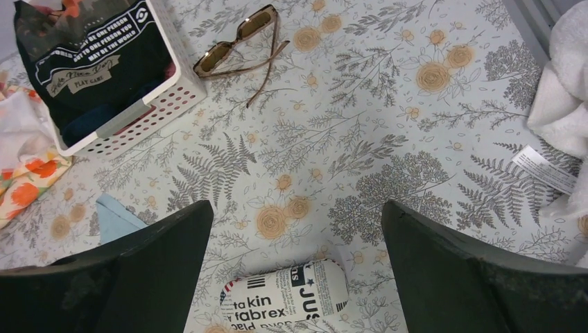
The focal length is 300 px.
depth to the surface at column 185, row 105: 44.5 cm
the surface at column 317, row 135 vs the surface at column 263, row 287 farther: the surface at column 317, row 135
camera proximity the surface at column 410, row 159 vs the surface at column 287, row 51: the surface at column 410, row 159
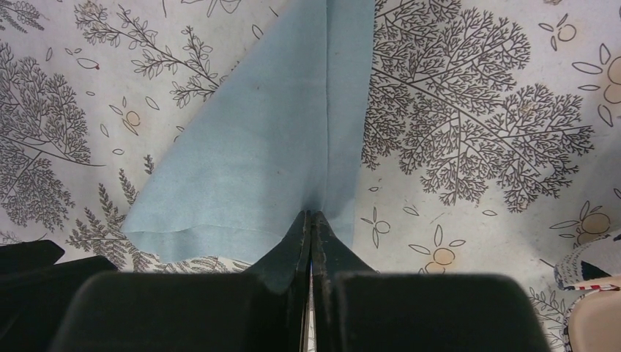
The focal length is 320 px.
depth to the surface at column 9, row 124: 17.0 cm
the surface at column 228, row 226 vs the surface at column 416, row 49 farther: the surface at column 228, row 226
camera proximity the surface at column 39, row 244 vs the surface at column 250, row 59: the surface at column 250, row 59
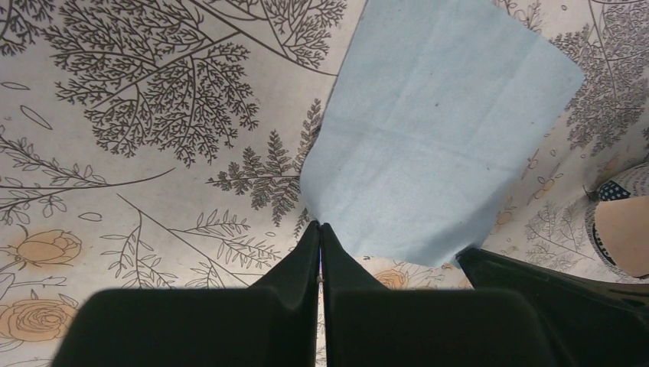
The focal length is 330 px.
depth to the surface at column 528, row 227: 24.0 cm
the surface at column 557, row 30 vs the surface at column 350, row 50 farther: the surface at column 557, row 30
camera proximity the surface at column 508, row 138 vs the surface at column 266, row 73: the surface at column 266, row 73
